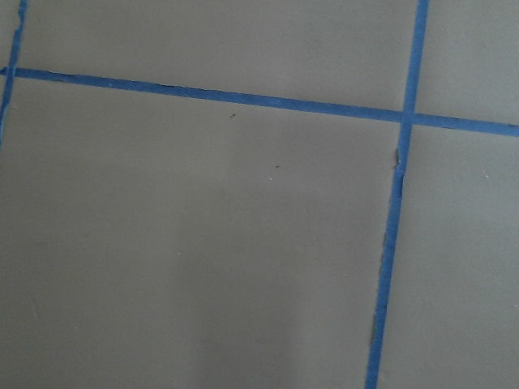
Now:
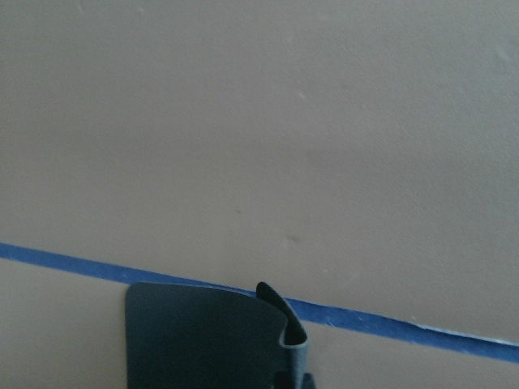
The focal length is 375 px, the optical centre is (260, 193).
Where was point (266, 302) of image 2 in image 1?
out of view
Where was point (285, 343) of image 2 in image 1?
out of view
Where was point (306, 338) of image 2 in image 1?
out of view
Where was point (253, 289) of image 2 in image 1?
out of view
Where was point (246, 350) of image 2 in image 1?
out of view
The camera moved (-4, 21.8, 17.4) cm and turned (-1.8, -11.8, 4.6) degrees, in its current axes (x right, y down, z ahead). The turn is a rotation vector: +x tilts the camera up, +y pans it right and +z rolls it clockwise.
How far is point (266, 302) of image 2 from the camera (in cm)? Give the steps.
Match in image 1: out of view, so can't triangulate
Depth by eye ≈ 18.9 cm
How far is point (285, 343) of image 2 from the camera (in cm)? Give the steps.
Match in image 1: out of view, so can't triangulate
Depth by eye ≈ 18.3 cm
